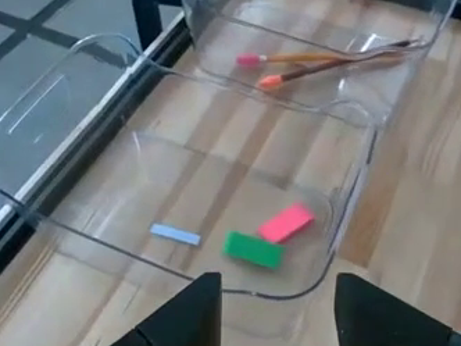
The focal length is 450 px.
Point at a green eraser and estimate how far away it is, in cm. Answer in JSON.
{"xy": [252, 250], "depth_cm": 37.3}
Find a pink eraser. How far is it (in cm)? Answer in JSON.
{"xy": [283, 224], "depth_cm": 38.6}
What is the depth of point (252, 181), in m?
0.41
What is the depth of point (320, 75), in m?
0.49
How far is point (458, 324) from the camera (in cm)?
34.3
